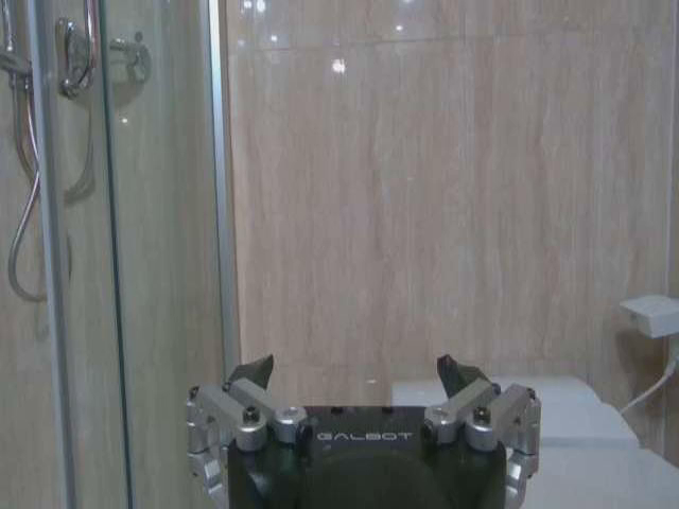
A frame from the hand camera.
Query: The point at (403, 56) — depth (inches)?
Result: Estimated at 33 in.
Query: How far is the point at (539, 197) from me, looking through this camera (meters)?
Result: Approximately 0.84 m.
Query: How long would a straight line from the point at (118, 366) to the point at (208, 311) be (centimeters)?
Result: Around 30 cm.
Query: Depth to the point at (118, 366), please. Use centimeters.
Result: Close to 52 cm.
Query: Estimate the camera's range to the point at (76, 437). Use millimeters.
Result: About 466 mm from the camera.
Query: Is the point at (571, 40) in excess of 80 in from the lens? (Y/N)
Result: N
